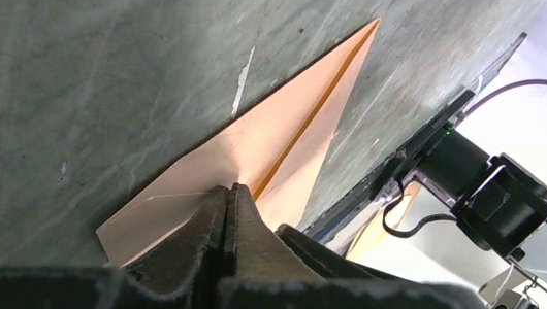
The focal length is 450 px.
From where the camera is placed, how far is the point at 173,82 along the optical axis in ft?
0.297

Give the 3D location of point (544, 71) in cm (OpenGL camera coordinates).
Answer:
(40.2, 12.4, -68.0)

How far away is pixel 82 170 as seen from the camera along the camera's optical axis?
87mm

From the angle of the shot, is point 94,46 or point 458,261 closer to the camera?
point 94,46

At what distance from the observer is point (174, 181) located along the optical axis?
4.70 inches

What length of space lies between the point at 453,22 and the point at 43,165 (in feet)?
0.765

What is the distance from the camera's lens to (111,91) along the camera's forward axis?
7.8 cm

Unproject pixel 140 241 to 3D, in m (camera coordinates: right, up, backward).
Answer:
(-0.039, -0.025, -0.128)

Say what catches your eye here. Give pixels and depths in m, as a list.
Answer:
- envelope (275, 131): 0.150 m

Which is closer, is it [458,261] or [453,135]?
[453,135]

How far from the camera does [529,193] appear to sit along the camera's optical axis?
0.447 metres

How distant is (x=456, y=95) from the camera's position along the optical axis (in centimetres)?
51.3

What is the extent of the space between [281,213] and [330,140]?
0.048m

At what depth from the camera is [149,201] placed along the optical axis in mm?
116

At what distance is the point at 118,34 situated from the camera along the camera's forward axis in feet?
0.229

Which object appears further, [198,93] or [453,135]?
[453,135]

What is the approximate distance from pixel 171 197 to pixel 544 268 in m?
0.429

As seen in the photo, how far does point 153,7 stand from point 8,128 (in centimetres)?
3.0
